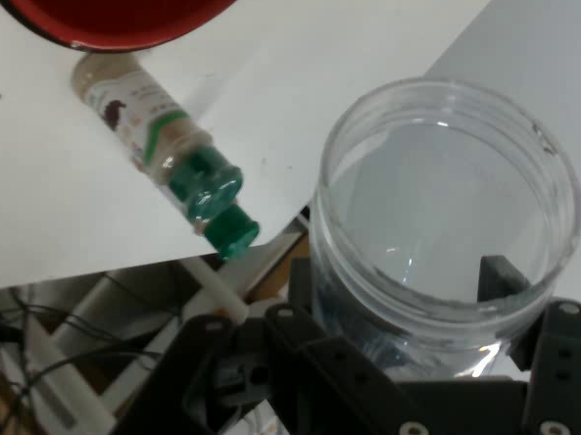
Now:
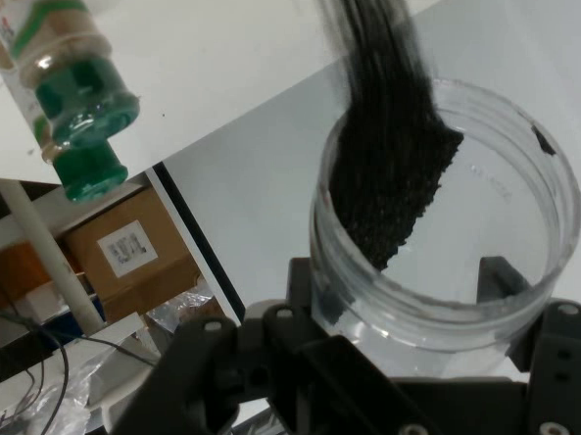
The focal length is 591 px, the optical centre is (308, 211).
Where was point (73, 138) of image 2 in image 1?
[202, 212]
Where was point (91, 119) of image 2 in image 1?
[208, 194]
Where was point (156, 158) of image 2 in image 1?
[298, 205]
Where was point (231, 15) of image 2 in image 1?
[314, 67]
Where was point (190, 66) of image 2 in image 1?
[296, 120]
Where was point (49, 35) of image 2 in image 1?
[165, 143]
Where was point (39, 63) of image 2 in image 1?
[165, 165]
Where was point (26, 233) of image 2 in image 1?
[217, 300]
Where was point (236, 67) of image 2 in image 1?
[337, 106]
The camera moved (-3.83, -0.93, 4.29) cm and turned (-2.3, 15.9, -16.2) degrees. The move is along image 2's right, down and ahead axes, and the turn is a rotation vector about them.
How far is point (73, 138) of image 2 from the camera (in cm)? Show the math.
In image 1: (202, 212)
Lens distortion: small
With the camera's turn undone = (202, 212) rotated by (2.3, -15.9, 16.2) degrees = (29, 130)
Parallax in x = 29 - 73 = -44 px
Pixels from centre = 29 - 308 = -279 px
Depth = (focal length · move right - pixels from centre · move ahead) / parallax = (591 · (-3.83) - (-279) · 4.29) / (-44) = (-2263.53 - (-1196.91)) / (-44) = -1066.62 / (-44) = 24.2 cm
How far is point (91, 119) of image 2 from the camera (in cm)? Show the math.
In image 1: (208, 194)
Lens distortion: small
With the camera's turn undone = (208, 194) rotated by (2.3, -15.9, 16.2) degrees = (41, 113)
Parallax in x = 41 - 91 = -50 px
Pixels from centre = 41 - 308 = -267 px
Depth = (focal length · move right - pixels from centre · move ahead) / parallax = (591 · (-3.83) - (-267) · 4.29) / (-50) = (-2263.53 - (-1145.43)) / (-50) = -1118.1 / (-50) = 22.4 cm
